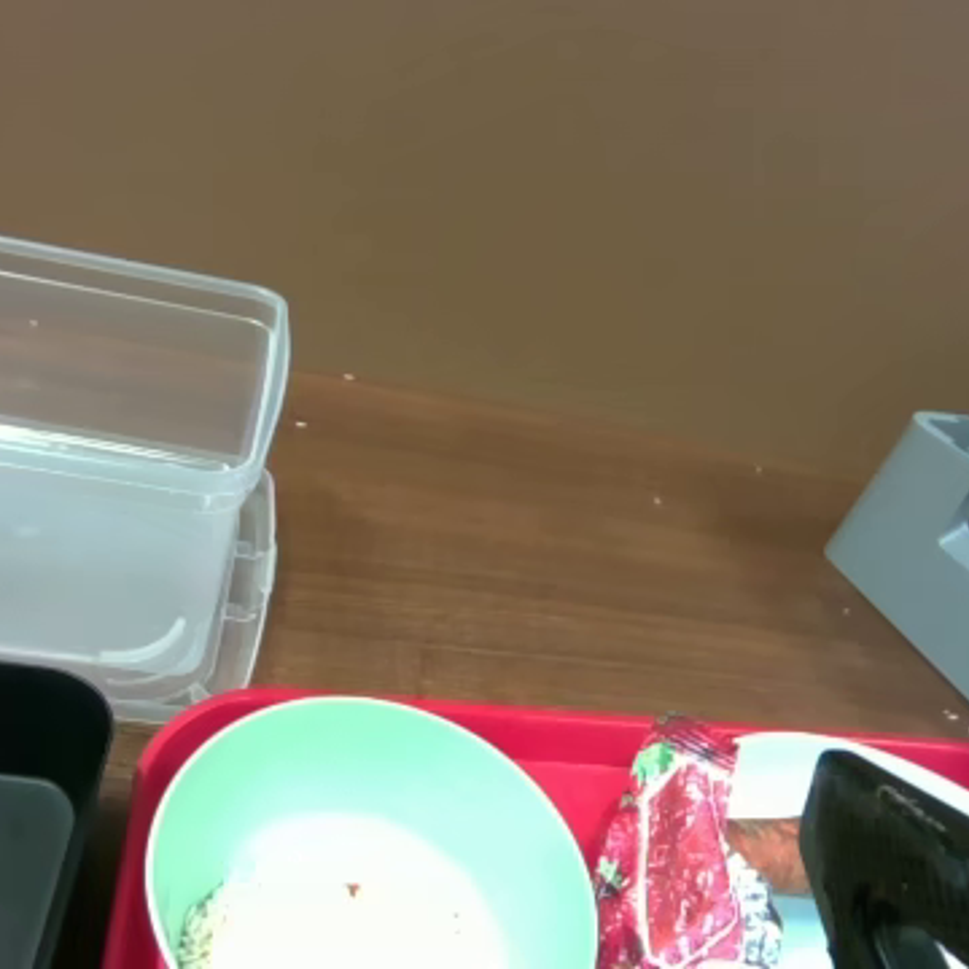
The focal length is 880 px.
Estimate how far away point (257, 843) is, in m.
0.27
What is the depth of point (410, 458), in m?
0.53
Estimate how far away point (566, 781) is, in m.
0.33
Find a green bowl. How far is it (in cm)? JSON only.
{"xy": [327, 768], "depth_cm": 28.1}
